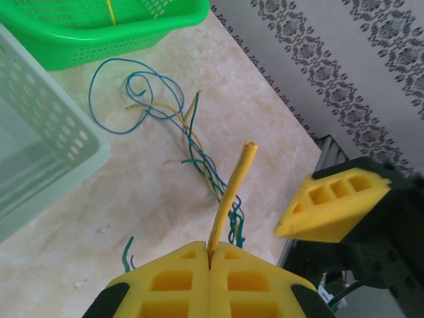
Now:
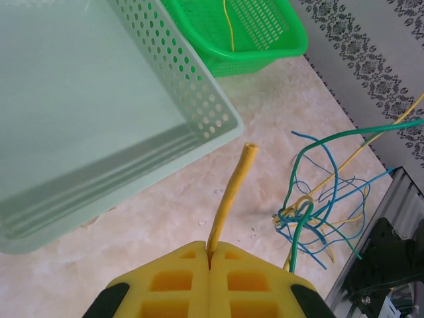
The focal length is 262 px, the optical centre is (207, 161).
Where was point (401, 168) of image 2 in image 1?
[329, 136]
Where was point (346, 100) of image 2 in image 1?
[271, 67]
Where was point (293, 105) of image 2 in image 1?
[205, 83]
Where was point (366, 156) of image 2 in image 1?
[294, 130]
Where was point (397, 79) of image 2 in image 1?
[319, 41]
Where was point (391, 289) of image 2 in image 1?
[324, 274]
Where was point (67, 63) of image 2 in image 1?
out of view
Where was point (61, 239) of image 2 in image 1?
out of view
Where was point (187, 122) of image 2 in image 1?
[43, 139]
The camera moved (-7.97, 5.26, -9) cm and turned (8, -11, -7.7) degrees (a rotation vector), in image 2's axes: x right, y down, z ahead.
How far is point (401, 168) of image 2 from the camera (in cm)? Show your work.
Match in image 1: (329, 136)
Lens distortion: small
With the camera's turn undone = (329, 136) rotated by (-8, 11, 7.7) degrees = (397, 194)
Disparity in y = 194 - 168 = 26 px
Pixels from centre = 194 - 161 = 33 px
Depth = (focal length * move down - pixels from centre * move ahead) / disparity = (262 * 5.26 - 33 * (-9)) / 26 = (1378.12 - (-297)) / 26 = 1675.12 / 26 = 64.4 cm
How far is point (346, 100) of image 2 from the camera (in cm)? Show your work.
Match in image 1: (271, 67)
Lens distortion: small
With the camera's turn undone = (271, 67) rotated by (-8, 11, 7.7) degrees = (334, 114)
Disparity in y = 114 - 100 = 14 px
Pixels from centre = 114 - 161 = -47 px
Depth = (focal length * move down - pixels from centre * move ahead) / disparity = (262 * 5.26 - (-47) * (-9)) / 14 = (1378.12 - 423) / 14 = 955.12 / 14 = 68.2 cm
